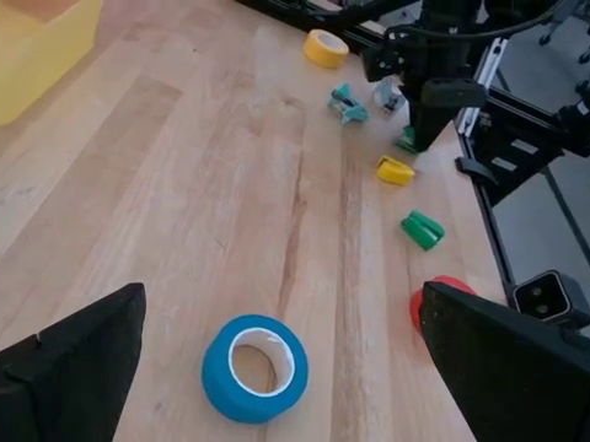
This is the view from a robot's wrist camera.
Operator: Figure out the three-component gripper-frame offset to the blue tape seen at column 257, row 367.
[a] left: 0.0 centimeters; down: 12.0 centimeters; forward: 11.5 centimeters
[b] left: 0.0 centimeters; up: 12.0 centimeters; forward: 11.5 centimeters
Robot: [a] left: 0.0 centimeters; down: 12.0 centimeters; forward: 11.5 centimeters
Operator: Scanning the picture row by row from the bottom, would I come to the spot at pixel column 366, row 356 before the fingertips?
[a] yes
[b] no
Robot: [a] yes
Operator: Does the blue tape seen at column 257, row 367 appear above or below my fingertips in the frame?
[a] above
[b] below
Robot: [b] below
